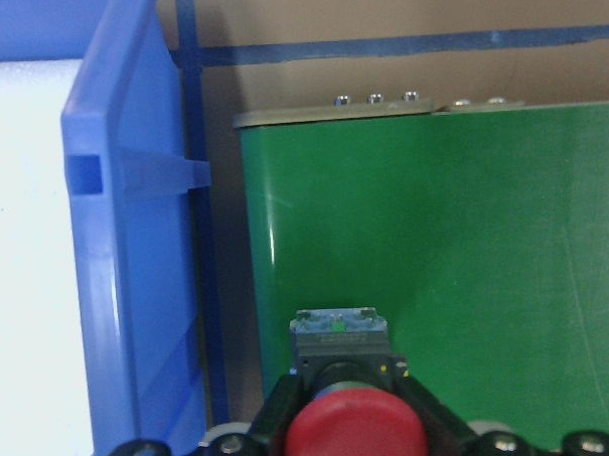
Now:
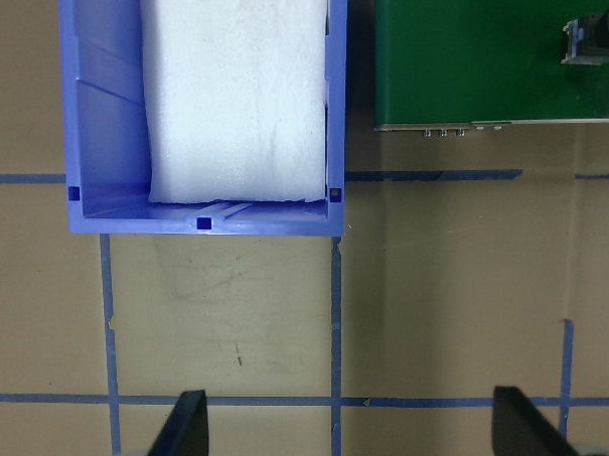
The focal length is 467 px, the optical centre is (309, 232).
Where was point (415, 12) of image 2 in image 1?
[324, 270]
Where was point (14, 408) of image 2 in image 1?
out of view
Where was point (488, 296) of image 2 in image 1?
out of view
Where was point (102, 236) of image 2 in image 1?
out of view
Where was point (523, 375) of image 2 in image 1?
out of view
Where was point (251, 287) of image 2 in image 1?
out of view
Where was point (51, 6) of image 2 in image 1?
out of view
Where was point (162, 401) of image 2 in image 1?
out of view
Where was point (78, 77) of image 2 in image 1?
out of view
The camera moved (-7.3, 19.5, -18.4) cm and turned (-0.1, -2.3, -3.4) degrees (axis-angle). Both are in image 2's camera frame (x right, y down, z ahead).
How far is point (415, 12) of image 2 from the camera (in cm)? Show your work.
Match in image 1: (324, 270)
Lens distortion: small
With the camera's turn undone = (324, 270) rotated by (0.1, 2.3, 3.4) degrees = (341, 271)
Parallax in y = 271 − 12 = 259 px
Pixels from centre = 271 − 232 = 39 px
Depth = (focal length × move down − pixels from centre × move ahead) ÷ parallax = (467 × 19.5 − 39 × (-18.4)) ÷ 259 = (9106.5 − (-717.6)) ÷ 259 = 9824.1 ÷ 259 = 37.9 cm
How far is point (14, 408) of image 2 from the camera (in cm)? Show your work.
Match in image 1: out of view, so can't triangulate
Depth ≈ 51.2 cm
